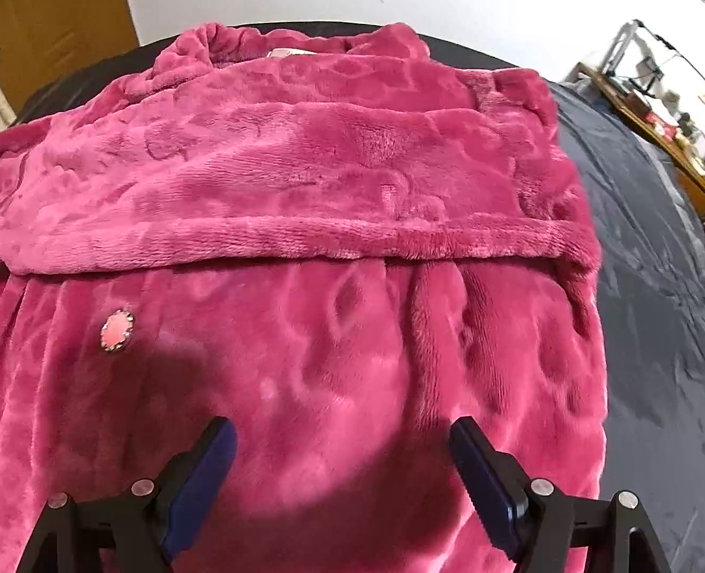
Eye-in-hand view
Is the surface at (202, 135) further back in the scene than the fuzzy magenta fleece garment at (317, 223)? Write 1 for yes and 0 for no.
1
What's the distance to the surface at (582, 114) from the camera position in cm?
34.6
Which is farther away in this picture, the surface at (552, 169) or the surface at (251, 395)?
surface at (552, 169)
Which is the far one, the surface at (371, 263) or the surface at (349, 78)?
surface at (349, 78)
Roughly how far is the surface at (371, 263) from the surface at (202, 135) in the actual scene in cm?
14.3
